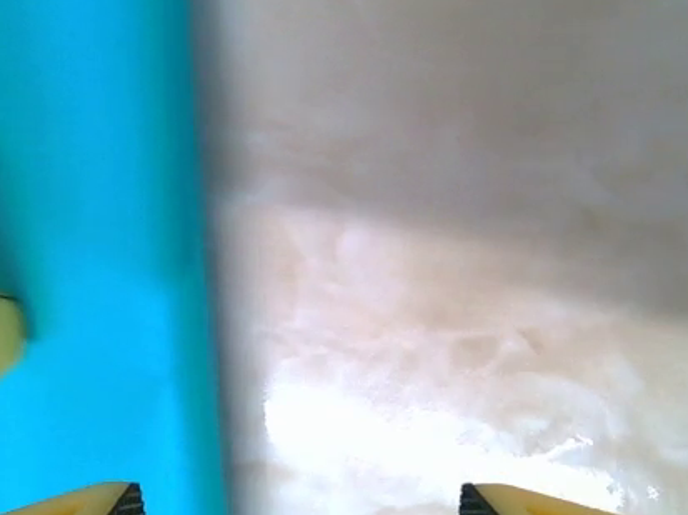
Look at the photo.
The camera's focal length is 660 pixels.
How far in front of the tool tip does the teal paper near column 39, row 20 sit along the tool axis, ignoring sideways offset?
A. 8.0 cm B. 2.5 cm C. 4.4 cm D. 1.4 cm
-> A
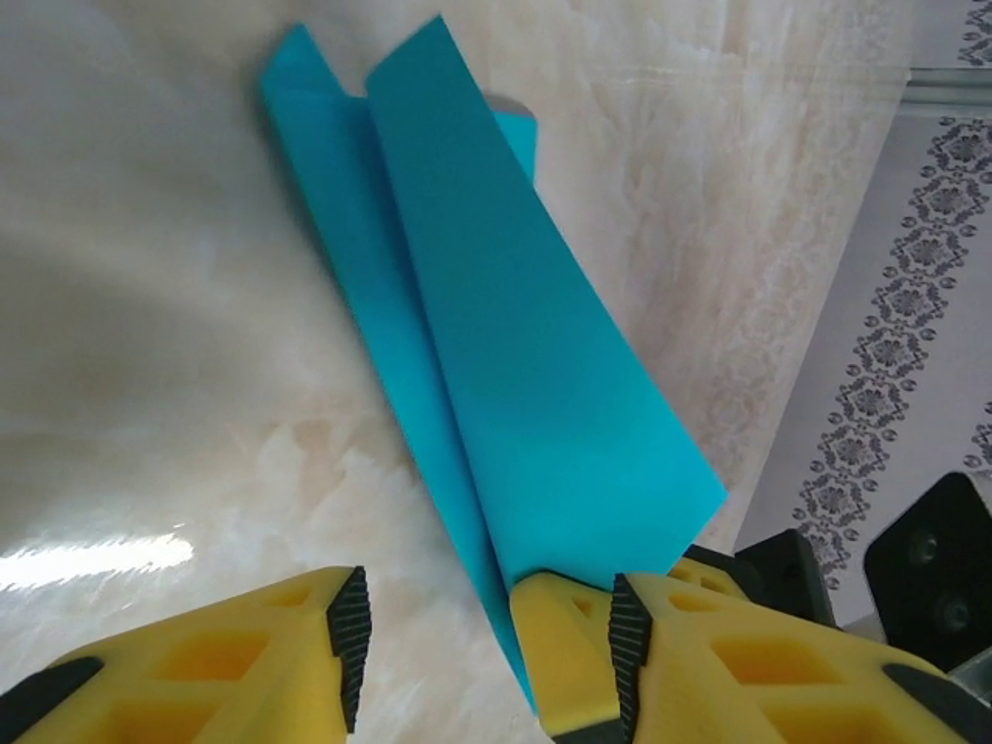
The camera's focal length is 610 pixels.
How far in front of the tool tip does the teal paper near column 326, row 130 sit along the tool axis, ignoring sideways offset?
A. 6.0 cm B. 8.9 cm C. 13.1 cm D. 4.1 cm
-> D
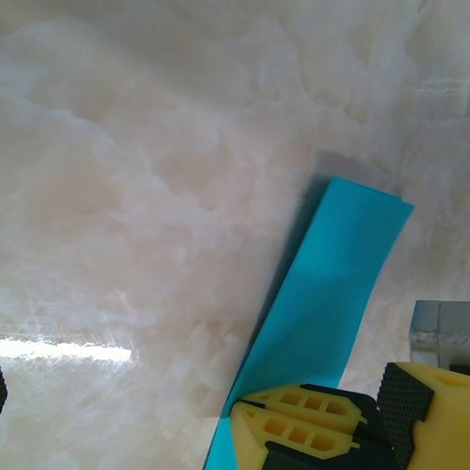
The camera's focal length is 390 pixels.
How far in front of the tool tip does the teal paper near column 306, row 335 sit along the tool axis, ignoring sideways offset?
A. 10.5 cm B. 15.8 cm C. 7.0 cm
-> A
